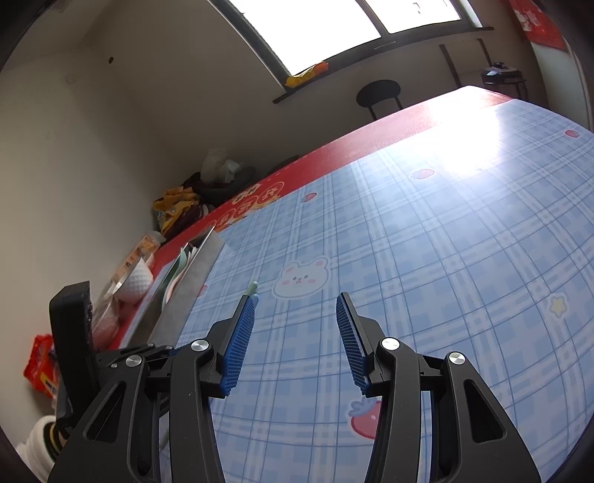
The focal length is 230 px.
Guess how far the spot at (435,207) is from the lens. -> 18.4 centimeters
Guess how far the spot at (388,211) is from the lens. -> 22.2 centimeters
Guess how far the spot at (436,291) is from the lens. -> 13.2 centimeters
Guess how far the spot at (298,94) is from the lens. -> 102.9 centimeters
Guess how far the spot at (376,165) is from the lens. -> 30.9 centimeters
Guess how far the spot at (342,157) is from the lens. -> 40.5 centimeters
